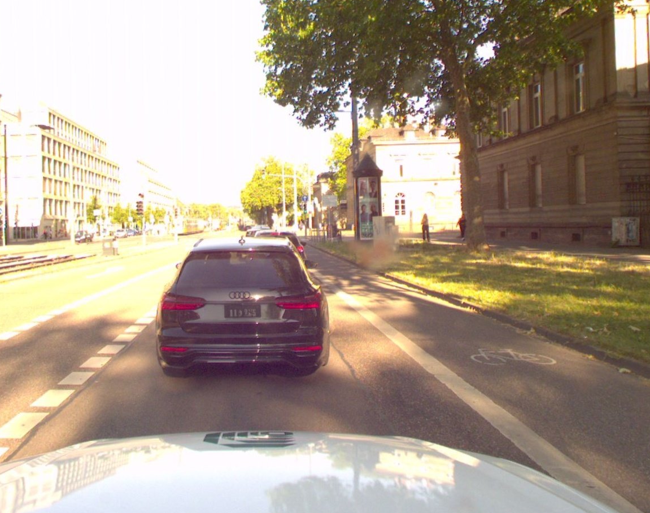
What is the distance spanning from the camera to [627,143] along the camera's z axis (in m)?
22.4

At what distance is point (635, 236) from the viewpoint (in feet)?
70.9

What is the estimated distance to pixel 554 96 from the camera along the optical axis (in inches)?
1044

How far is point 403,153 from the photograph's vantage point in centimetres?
6495

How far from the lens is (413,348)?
278 inches

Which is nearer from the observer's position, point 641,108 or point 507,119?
point 641,108

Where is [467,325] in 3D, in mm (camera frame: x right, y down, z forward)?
(2028, 1002, 8727)

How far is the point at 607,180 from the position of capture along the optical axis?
76.2 feet

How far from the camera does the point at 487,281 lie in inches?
518

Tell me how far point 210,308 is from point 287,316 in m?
0.76

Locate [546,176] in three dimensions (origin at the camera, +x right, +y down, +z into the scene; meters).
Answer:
(10.10, -3.79, 27.54)

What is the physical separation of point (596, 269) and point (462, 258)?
5.79m

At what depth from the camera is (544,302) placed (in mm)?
9736

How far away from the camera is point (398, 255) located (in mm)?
22780

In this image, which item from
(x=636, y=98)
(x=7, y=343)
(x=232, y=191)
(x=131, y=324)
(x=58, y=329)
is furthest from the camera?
(x=232, y=191)

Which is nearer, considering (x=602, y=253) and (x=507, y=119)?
(x=602, y=253)

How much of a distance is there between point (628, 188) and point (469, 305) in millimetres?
14952

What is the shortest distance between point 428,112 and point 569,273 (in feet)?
37.8

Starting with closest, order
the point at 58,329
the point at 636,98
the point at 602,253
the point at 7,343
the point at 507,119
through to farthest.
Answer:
the point at 7,343
the point at 58,329
the point at 602,253
the point at 636,98
the point at 507,119

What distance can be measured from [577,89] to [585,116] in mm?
1942

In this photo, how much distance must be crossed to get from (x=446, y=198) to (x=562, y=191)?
1565 inches

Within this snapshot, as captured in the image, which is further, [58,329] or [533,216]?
[533,216]

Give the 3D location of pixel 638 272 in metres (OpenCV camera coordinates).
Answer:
(6.72, 0.29, 13.37)
